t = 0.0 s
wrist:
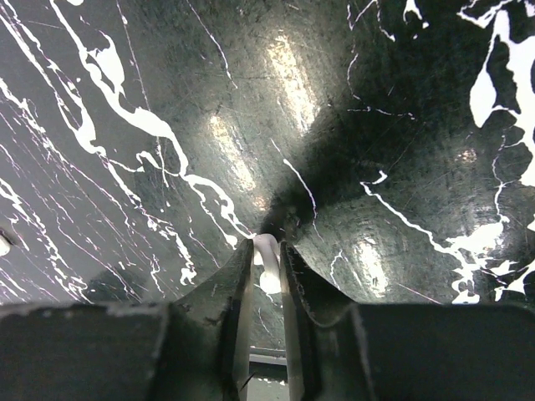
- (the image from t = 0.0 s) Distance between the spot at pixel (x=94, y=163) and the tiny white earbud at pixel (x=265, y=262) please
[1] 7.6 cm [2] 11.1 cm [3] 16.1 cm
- [2]
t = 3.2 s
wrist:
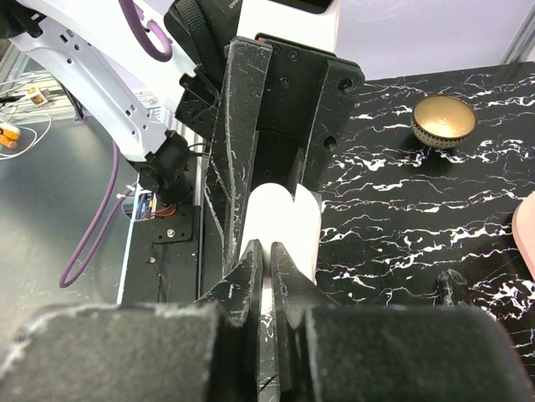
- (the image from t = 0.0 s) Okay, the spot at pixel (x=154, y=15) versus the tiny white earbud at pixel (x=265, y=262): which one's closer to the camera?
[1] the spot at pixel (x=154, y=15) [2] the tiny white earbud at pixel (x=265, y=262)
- [1]
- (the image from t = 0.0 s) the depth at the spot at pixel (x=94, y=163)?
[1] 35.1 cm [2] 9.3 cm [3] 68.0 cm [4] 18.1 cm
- [4]
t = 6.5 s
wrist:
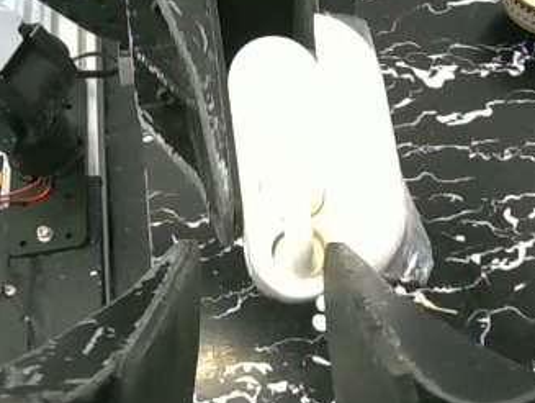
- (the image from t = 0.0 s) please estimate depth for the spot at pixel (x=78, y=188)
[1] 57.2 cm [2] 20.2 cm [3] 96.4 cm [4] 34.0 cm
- [2]
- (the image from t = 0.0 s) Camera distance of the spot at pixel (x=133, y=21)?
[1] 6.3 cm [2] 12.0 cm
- [2]
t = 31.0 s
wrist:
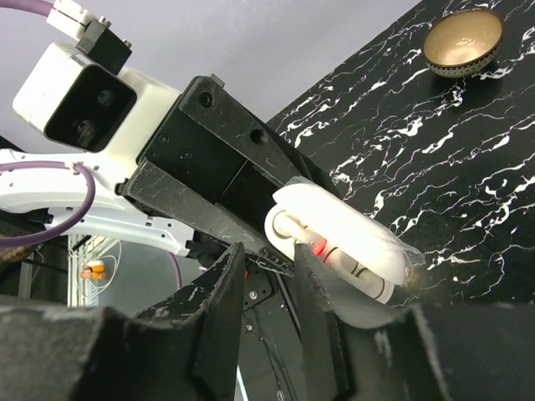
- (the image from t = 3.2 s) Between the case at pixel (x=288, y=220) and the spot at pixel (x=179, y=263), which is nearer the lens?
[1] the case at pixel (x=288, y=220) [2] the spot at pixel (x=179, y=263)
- [1]
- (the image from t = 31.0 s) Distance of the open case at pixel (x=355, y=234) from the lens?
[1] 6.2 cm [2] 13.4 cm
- [2]
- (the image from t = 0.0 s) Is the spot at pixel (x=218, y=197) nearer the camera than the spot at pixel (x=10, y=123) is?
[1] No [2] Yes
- [2]
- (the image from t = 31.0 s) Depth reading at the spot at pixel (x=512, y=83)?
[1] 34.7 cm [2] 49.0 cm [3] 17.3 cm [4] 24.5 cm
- [2]
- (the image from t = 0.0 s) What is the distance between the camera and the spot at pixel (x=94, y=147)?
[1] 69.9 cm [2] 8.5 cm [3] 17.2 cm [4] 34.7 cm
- [3]
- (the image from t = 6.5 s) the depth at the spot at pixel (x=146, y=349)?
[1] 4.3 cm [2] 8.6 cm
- [2]
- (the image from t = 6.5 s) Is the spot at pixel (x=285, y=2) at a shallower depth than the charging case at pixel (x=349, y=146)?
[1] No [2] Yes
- [1]
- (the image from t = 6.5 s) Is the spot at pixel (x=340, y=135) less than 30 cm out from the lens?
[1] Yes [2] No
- [1]
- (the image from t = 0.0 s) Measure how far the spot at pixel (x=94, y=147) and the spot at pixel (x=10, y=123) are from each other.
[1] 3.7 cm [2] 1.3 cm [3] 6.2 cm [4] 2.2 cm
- [3]
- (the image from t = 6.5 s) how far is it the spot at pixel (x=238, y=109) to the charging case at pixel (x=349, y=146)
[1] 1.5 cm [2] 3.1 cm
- [2]
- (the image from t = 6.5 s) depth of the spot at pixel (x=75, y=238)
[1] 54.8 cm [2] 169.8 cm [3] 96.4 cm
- [1]
